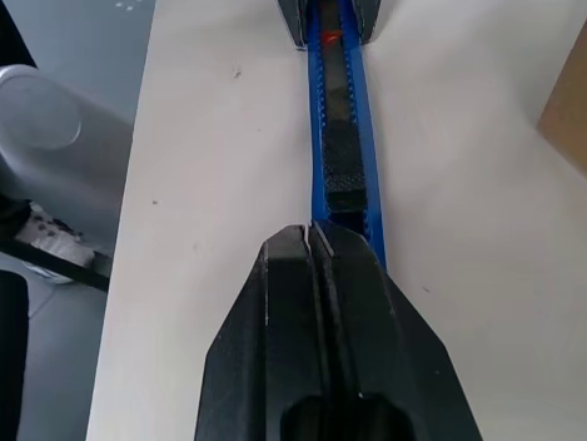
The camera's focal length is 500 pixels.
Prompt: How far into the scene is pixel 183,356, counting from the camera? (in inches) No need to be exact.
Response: 4

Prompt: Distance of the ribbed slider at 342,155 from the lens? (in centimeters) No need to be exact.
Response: 12

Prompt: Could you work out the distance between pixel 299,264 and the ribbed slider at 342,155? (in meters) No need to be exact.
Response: 0.05

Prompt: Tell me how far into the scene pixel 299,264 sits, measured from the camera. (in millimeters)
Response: 74

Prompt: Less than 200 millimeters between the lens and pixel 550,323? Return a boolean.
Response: True

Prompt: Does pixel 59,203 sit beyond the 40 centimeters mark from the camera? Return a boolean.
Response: False

